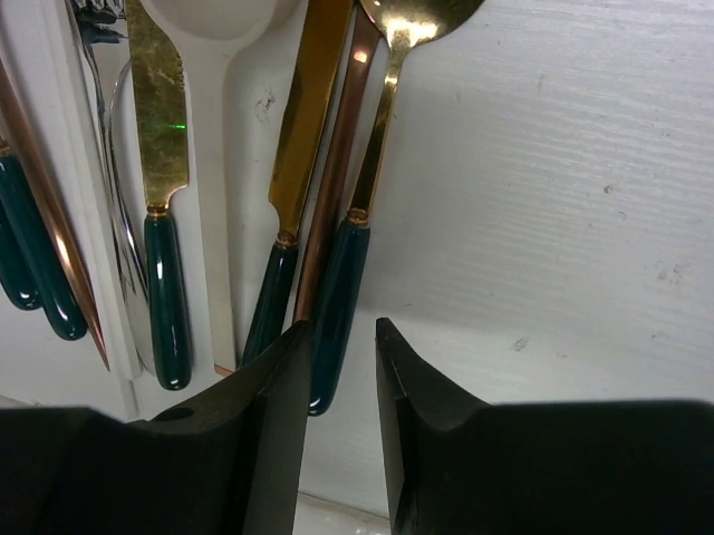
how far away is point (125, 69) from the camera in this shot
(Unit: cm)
14.9 centimetres
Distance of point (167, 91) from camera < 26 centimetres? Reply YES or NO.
YES
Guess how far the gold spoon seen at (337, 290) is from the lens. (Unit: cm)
15.6 centimetres
